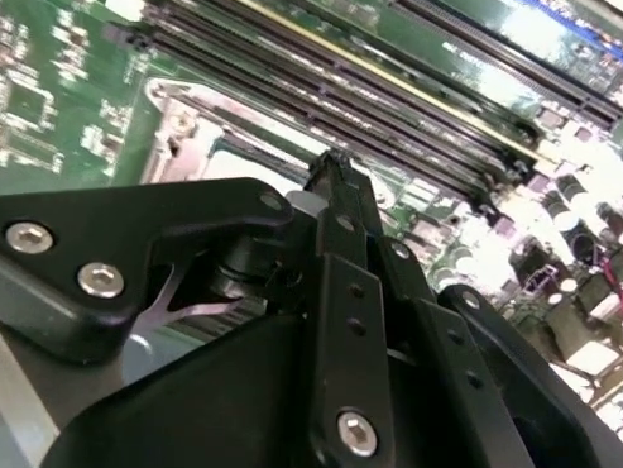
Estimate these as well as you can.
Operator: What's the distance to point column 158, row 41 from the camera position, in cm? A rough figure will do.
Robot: 17 centimetres.
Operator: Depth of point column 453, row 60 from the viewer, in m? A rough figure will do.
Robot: Estimated at 0.17 metres.
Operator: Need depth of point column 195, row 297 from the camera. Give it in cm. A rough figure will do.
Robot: Roughly 11 centimetres from the viewpoint.
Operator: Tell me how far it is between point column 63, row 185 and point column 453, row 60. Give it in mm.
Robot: They're about 165 millimetres apart.
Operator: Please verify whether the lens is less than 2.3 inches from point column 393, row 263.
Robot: no
